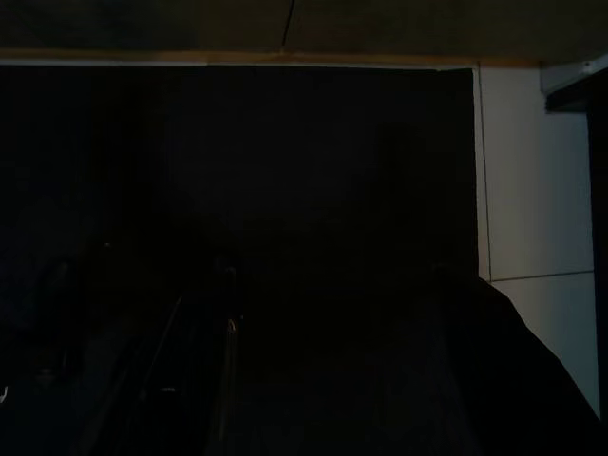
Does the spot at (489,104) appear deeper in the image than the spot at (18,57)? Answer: Yes.
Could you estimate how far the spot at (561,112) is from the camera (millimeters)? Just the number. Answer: 804
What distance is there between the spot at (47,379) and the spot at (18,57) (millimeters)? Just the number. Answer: 503
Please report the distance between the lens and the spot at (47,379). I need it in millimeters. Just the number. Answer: 610
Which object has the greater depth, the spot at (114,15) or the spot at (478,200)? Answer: spot at (478,200)
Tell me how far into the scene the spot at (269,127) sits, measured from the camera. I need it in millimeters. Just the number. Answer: 683
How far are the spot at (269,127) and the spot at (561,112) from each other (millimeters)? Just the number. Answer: 614
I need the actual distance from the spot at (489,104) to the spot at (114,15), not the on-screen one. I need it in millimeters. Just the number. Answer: 669
